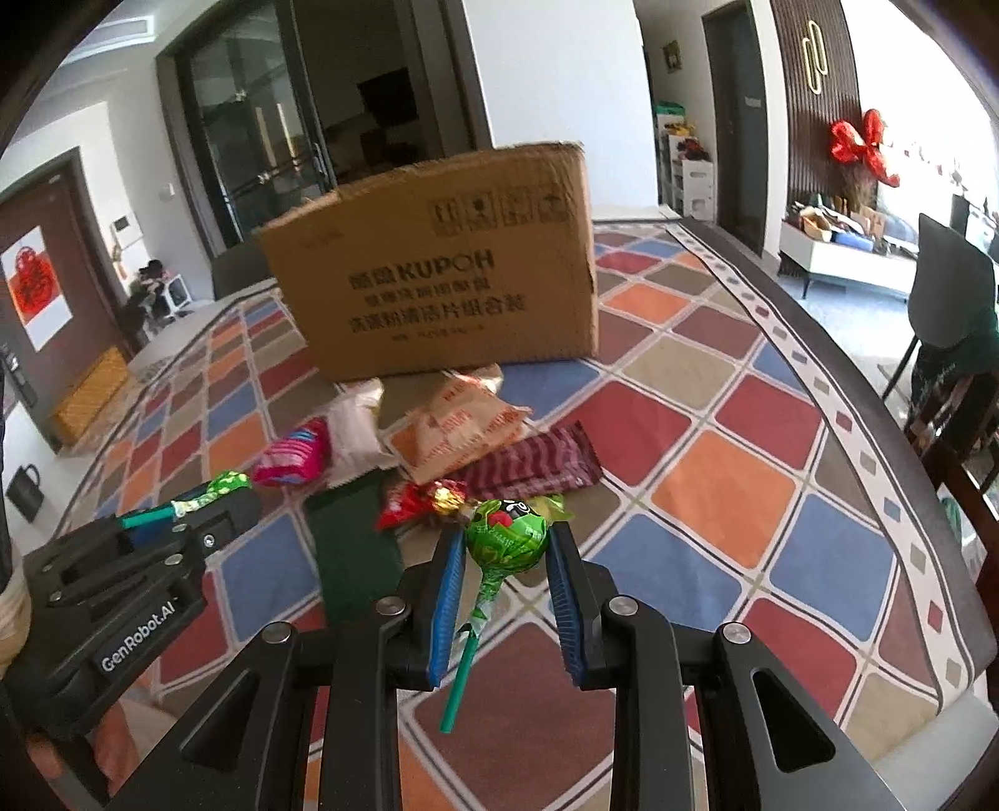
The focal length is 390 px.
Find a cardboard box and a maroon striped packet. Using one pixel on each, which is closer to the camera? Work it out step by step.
Cardboard box: pixel (462, 260), depth ≈ 22.5 cm
Maroon striped packet: pixel (556, 460), depth ≈ 20.2 cm
Depths: 20.2 < 22.5
Closer: maroon striped packet
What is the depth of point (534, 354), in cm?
27.5
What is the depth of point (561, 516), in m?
0.17
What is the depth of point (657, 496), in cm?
18.5
